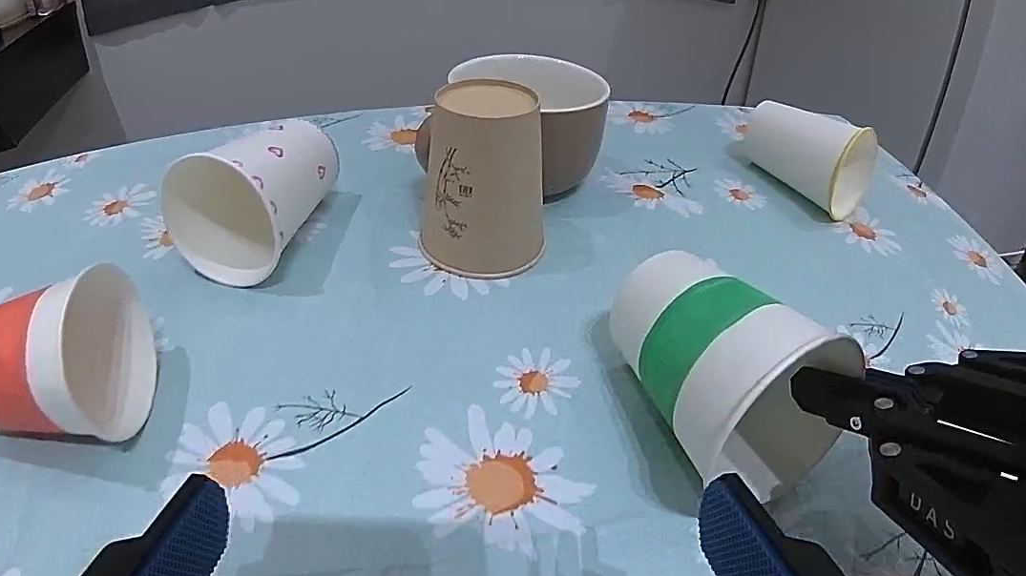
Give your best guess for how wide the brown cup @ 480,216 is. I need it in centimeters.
Width-wise, the brown cup @ 480,216 comes in at 5.6 cm.
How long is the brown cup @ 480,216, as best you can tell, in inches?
Based on the photo, the length of the brown cup @ 480,216 is estimated at 4.0 in.
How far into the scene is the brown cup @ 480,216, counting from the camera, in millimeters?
The brown cup @ 480,216 lies at roughly 282 mm from the camera.
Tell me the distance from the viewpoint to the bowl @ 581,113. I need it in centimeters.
In camera coordinates, the bowl @ 581,113 has a depth of 30.7 cm.
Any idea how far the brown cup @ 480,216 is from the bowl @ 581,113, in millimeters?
A straight line from the brown cup @ 480,216 to the bowl @ 581,113 would be 89 mm long.
